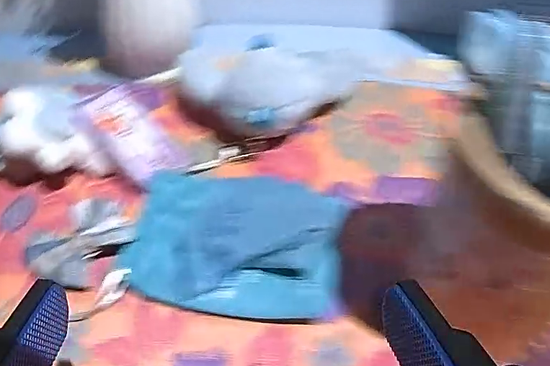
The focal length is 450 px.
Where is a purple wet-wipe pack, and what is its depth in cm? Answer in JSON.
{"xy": [114, 117], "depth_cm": 30.6}
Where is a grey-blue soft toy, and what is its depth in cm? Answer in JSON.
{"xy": [262, 91], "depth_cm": 30.0}
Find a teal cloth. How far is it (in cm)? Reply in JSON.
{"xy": [238, 246], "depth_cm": 24.3}
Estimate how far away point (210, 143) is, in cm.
34.2
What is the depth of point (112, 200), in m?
0.298
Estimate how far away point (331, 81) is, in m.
0.329
